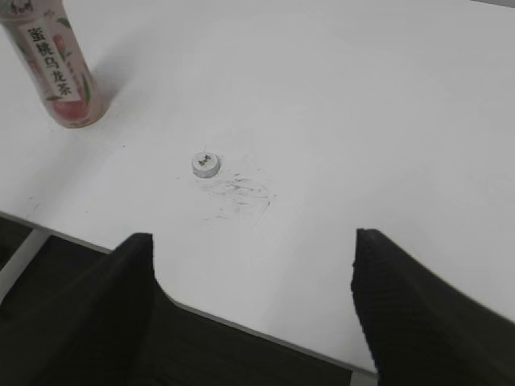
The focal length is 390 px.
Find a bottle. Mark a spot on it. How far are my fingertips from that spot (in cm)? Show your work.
Where the fingertips would meet: at (255, 261), depth: about 12.1 cm
Bottle: at (36, 24), depth: about 37.0 cm
Forward = object depth - fingertip depth = 37.0 - 12.1 = 24.9 cm
Right of the fingertips: about -20.6 cm
Down from the fingertips: about -16.9 cm
Total distance = sqrt(forward^2 + right^2 + down^2) = sqrt(24.9^2 + (-20.6)^2 + (-16.9)^2) = 36.5 cm
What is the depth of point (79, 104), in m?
0.45
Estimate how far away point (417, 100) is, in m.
0.48
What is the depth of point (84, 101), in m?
0.45
